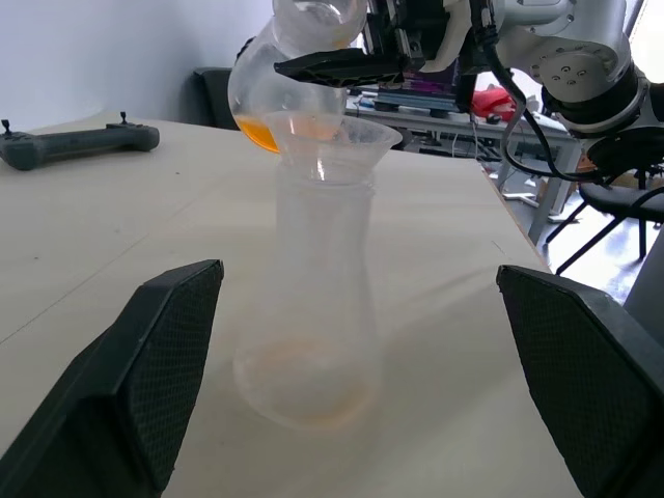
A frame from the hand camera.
Q: How far away from the viewer does the spot at (157, 319) sit (centimetres)?
A: 6.6 cm from the camera.
Q: From this vantage point, how far off is the spot at (474, 171) (centimetres)?
A: Somewhere near 72.8 cm.
Q: Where along the depth axis is the spot at (453, 460), counting from the camera (centimetres)?
A: I'd estimate 19.7 cm.
